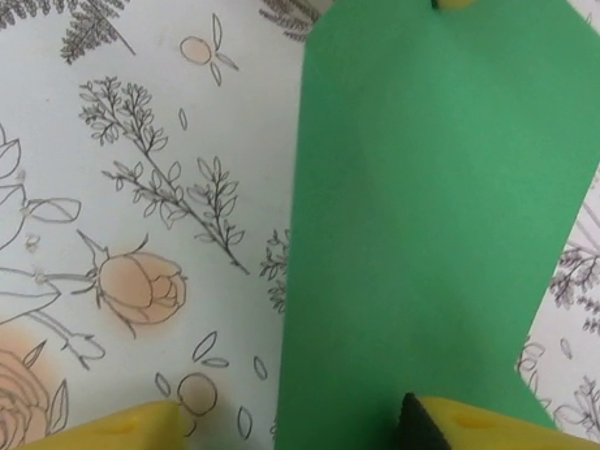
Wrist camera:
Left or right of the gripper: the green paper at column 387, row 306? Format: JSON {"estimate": "right"}
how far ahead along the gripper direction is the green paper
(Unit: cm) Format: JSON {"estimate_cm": 1.9}
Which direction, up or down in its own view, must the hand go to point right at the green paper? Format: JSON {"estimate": "up"}
